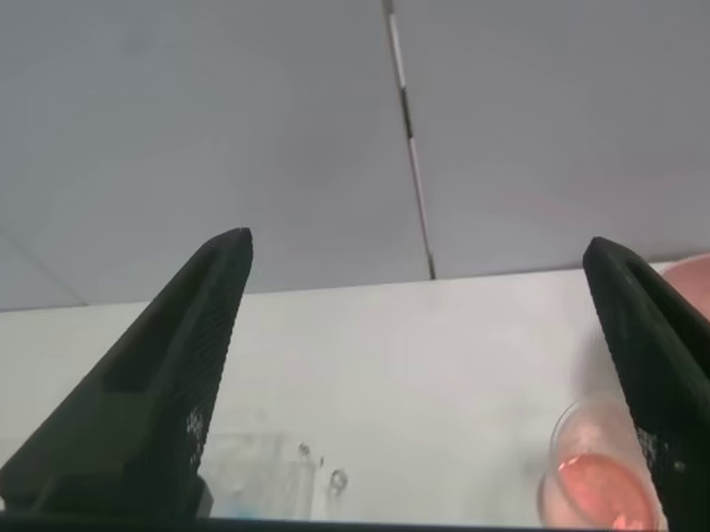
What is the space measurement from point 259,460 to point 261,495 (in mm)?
29

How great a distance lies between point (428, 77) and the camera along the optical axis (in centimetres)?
30.7

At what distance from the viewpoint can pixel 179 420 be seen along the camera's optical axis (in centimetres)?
8.4

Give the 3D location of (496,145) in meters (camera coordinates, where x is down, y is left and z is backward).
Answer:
(-0.087, -0.103, -0.344)

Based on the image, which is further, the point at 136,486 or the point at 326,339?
the point at 326,339

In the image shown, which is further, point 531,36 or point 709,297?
point 709,297

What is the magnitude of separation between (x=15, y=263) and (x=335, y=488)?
0.397 m

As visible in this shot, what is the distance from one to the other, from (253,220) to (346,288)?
4.75 inches

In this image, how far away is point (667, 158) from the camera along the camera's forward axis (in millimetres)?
341

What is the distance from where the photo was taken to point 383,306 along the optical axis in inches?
18.39

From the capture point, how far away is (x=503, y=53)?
29.1cm

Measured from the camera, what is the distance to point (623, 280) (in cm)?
10.1

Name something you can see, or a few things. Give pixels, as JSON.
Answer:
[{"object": "beaker", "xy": [605, 488]}]

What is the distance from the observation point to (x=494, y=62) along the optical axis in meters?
0.295

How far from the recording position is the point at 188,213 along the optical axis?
42.5 centimetres

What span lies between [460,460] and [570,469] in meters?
0.079

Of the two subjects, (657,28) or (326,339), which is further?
(326,339)

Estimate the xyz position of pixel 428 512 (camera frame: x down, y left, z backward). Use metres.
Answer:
(0.182, -0.054, -0.349)
